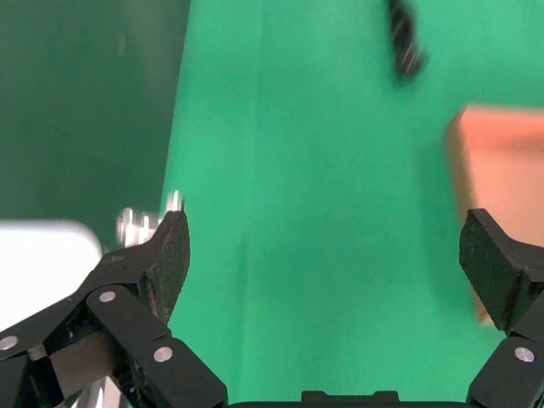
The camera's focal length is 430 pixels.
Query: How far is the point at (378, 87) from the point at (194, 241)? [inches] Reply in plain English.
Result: The estimated distance from the point at (194, 241) to the point at (378, 87) is 12.6 inches.
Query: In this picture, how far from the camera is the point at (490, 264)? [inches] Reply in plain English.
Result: Seen from the camera, the point at (490, 264) lies at a depth of 4.8 inches.
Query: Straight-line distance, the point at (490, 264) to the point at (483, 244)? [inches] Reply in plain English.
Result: The straight-line distance between the point at (490, 264) and the point at (483, 244) is 0.3 inches.
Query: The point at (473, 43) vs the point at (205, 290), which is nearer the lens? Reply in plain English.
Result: Of the two, the point at (473, 43) and the point at (205, 290), the one nearest the camera is the point at (205, 290).
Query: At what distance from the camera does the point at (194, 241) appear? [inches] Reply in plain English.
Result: Seen from the camera, the point at (194, 241) lies at a depth of 17.9 inches.
